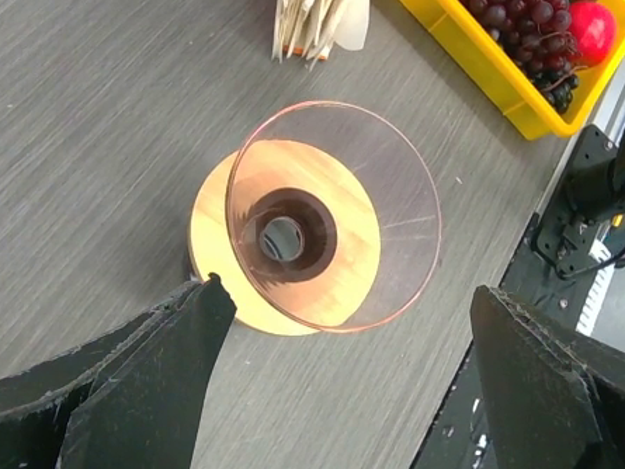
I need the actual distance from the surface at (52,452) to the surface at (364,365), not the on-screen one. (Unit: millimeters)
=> 436 millimeters
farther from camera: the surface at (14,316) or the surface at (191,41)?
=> The surface at (191,41)
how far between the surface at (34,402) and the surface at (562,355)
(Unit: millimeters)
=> 79 millimeters
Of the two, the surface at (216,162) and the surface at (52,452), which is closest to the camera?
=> The surface at (52,452)
